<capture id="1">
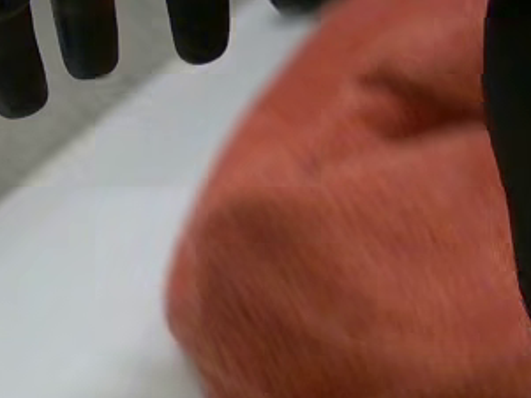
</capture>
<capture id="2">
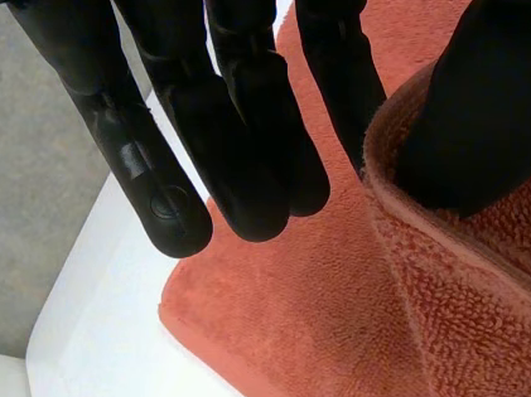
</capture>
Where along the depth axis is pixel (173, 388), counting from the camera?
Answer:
32.0 cm
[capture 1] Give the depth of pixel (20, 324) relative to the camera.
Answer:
36.4 cm
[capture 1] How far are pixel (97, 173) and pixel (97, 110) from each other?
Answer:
22.8 cm
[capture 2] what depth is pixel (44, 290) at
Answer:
66.4 cm
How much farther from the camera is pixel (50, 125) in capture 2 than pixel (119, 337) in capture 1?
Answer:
32.9 cm
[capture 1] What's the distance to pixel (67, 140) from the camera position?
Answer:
73.5 cm
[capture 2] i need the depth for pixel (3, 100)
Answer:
60.1 cm
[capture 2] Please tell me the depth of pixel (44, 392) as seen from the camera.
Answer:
52.0 cm
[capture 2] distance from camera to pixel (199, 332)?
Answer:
31.1 cm
